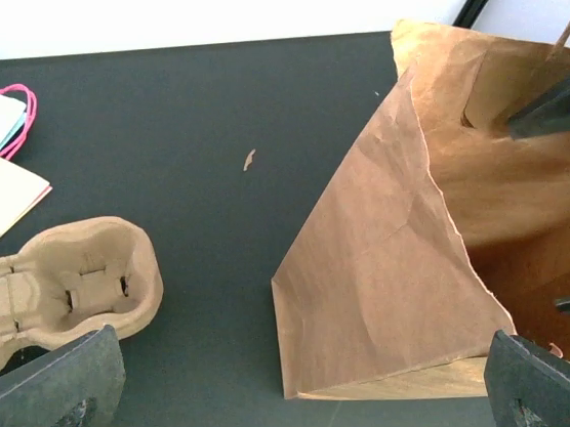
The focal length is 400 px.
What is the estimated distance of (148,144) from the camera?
1.652ft

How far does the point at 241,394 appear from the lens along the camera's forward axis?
36.7 centimetres

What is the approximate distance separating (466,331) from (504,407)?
0.051 meters

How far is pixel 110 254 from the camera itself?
1.224 feet

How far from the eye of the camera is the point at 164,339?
38.1 cm

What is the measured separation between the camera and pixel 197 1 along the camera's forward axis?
1.927 ft

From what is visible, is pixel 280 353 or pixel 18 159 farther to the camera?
pixel 18 159

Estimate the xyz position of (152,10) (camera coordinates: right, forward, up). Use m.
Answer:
(-0.187, 0.571, 0.286)

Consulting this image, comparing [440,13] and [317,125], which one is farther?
[440,13]

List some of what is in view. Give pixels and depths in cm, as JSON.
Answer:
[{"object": "pulp cup carrier", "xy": [67, 290], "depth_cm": 36.3}]

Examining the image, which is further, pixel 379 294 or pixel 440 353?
pixel 379 294

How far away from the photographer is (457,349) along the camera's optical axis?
0.449 ft

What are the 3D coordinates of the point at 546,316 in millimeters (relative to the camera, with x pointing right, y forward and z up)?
(242, 357, -96)

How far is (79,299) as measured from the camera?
0.361 metres

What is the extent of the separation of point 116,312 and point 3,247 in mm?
144

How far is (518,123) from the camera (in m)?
0.201

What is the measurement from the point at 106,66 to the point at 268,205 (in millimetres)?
309

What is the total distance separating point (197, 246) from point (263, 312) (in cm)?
10.3
